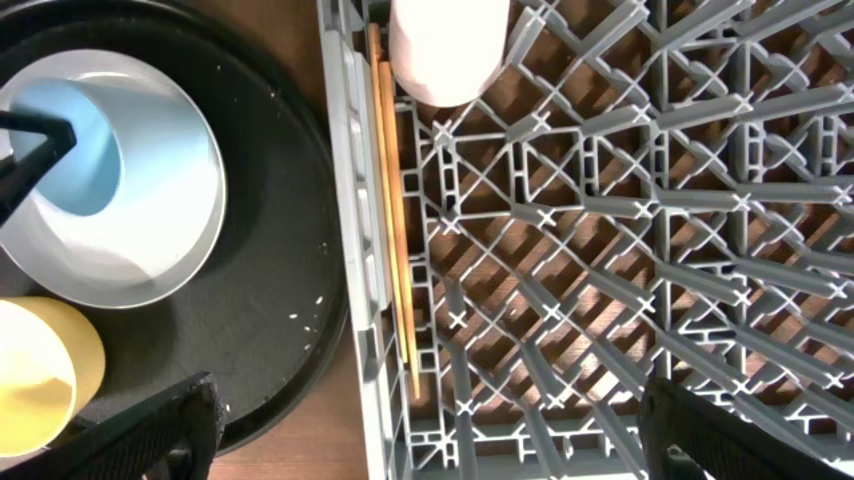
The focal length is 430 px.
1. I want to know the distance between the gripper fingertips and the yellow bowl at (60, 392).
roughly 40.7 cm
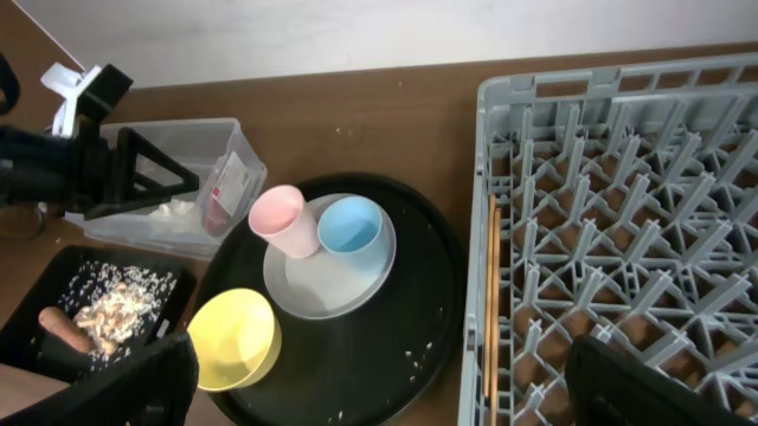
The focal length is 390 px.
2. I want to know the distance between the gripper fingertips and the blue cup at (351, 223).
roughly 38.7 cm
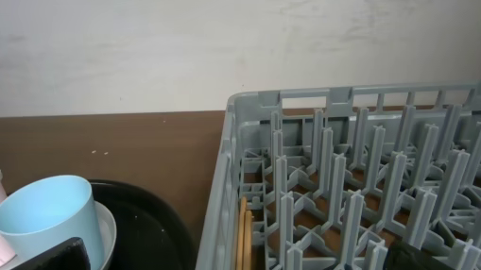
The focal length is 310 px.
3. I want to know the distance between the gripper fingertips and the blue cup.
roughly 25.8 cm
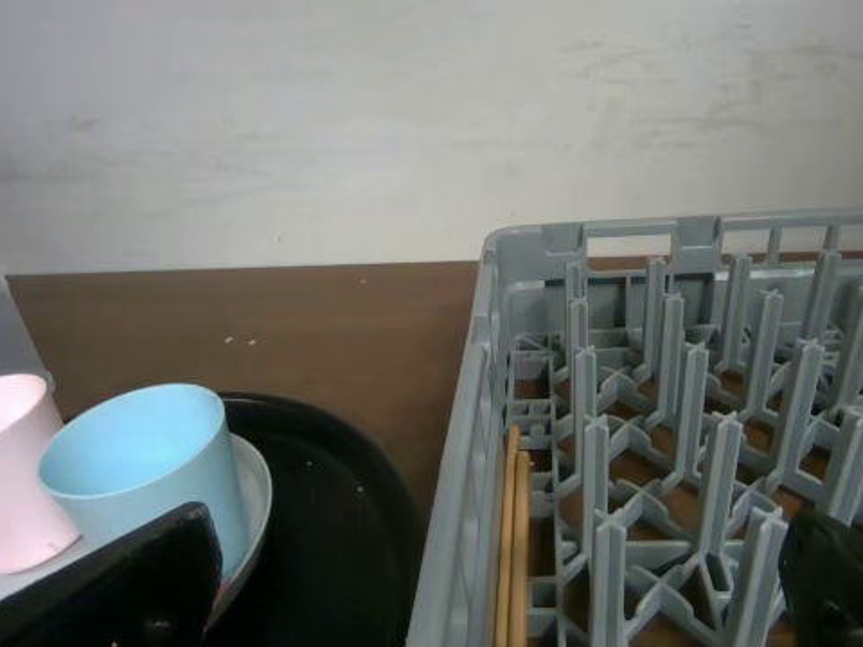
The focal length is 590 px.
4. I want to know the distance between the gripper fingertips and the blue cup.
roughly 25.9 cm
